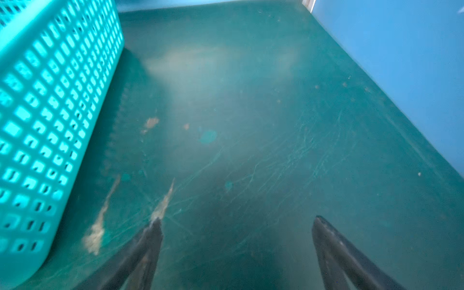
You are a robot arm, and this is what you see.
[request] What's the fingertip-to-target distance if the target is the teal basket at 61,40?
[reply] 195 mm.
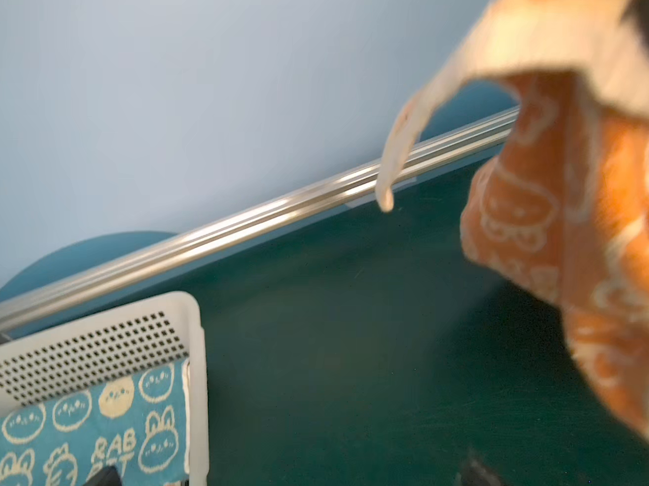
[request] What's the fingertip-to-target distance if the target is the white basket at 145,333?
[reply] 362 mm.
